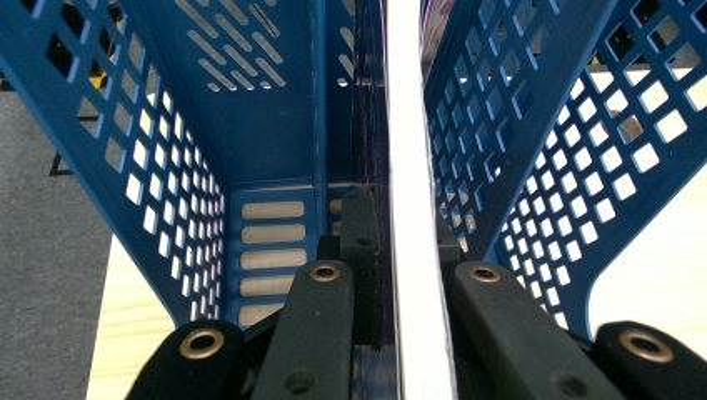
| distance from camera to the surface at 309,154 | 31.5cm |
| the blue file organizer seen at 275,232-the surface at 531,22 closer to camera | the surface at 531,22 |
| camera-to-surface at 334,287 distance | 6.9cm |
